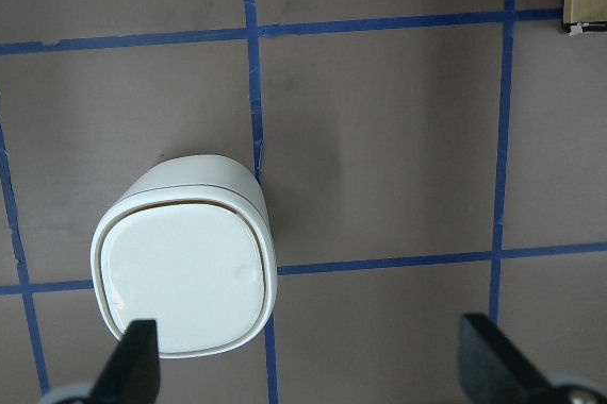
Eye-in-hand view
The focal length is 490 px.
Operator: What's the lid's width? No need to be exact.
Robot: Somewhere near 0.11 metres.
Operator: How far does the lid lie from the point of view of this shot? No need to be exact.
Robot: Roughly 0.34 metres from the viewpoint.
